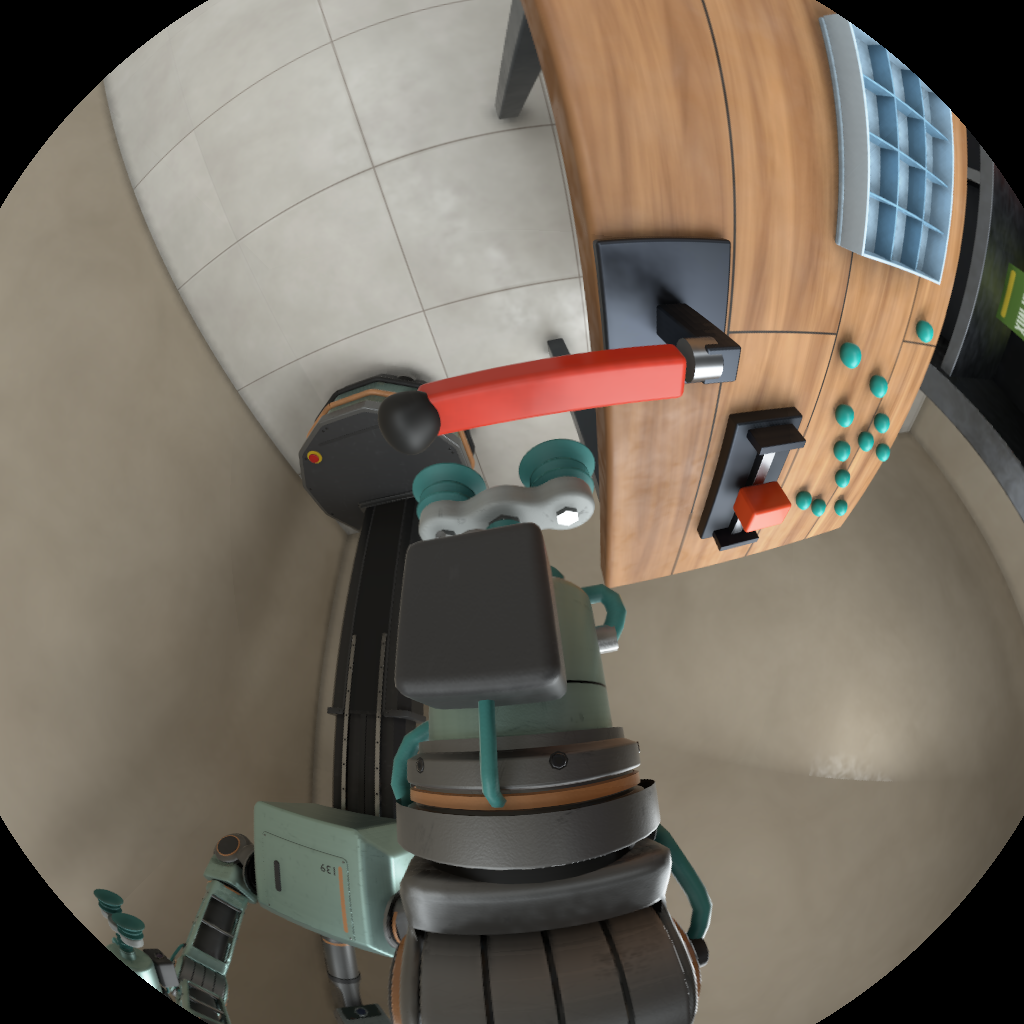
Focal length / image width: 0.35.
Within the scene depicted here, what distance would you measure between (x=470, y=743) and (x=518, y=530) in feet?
0.158

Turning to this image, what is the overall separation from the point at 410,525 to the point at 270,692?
0.762m

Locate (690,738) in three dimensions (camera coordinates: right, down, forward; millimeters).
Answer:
(529, 671, 825)

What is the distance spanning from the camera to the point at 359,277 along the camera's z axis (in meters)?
0.780

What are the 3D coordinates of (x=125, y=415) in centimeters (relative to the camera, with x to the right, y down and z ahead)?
(-100.1, -25.0, 51.3)

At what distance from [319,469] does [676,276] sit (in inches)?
41.55

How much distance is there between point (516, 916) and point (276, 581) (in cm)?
134.8

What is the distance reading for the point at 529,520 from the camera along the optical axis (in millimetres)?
137

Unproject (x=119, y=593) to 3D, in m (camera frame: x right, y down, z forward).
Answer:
(-0.924, 0.192, 0.461)

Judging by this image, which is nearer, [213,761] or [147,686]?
[147,686]

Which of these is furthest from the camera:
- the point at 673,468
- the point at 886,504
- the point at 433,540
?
the point at 886,504

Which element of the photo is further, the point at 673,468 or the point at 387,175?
the point at 387,175

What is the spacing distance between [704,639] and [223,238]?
1938 mm

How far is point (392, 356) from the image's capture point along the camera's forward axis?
988 mm

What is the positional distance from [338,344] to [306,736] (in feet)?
4.424

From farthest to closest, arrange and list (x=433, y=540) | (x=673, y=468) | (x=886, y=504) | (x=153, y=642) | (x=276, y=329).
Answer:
(x=886, y=504) → (x=276, y=329) → (x=153, y=642) → (x=673, y=468) → (x=433, y=540)

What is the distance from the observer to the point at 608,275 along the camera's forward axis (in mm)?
189

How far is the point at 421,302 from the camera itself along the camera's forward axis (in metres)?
0.868

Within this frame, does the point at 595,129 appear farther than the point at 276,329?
No

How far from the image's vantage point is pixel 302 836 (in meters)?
0.352

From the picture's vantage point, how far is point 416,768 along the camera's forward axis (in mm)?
67

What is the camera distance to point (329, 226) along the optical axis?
647 millimetres

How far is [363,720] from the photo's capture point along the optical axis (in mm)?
669
